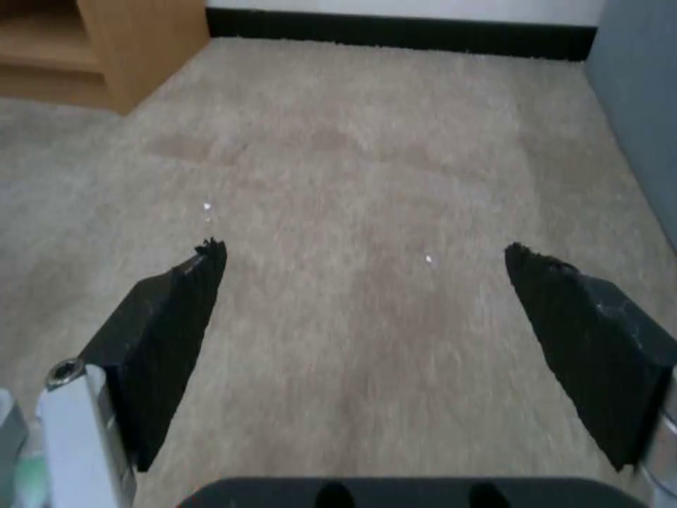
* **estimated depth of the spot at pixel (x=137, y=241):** 416 mm.
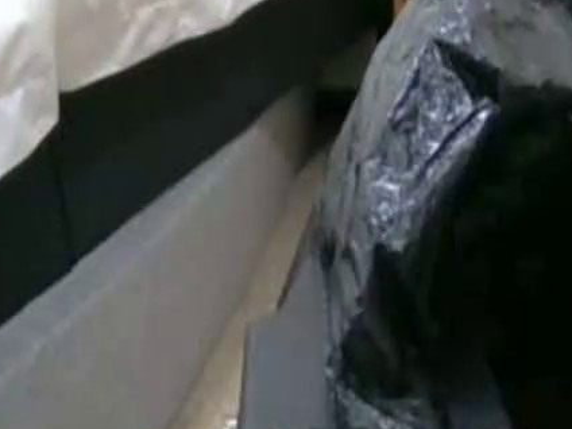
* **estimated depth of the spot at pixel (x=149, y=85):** 700 mm.
